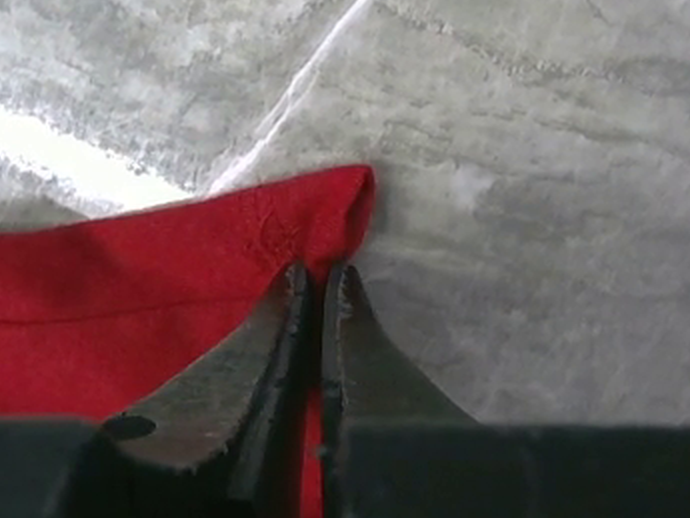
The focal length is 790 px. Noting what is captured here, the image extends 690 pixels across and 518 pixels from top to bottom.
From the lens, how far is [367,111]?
14.1cm

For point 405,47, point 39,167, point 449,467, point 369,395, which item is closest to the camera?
point 449,467

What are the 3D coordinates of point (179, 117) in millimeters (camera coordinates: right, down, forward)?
(-32, -27, 148)

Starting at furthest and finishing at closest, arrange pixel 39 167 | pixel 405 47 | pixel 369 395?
pixel 39 167
pixel 405 47
pixel 369 395

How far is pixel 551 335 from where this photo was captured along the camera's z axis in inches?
5.92

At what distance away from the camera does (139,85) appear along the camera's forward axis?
147mm

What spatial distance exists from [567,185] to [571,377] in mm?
38

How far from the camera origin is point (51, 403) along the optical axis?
17.6 cm

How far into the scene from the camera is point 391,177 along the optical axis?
14.5 cm

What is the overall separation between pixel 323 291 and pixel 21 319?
74 mm

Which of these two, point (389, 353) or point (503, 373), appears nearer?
point (389, 353)

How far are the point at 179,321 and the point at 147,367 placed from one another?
1.3cm

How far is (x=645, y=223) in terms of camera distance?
0.140 metres

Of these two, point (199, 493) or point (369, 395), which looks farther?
point (369, 395)

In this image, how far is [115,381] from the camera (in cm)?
17.1

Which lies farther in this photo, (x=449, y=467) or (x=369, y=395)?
(x=369, y=395)

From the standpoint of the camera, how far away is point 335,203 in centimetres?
14.6

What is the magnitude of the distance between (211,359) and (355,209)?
0.182 feet

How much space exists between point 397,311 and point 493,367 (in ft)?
0.071

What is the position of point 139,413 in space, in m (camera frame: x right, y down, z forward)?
(-0.021, 0.016, 0.083)

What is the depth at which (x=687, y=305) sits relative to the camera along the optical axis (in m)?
0.144

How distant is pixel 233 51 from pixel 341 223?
3.7 cm

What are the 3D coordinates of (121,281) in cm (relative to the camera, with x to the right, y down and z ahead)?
(-4.6, 0.4, 16.1)
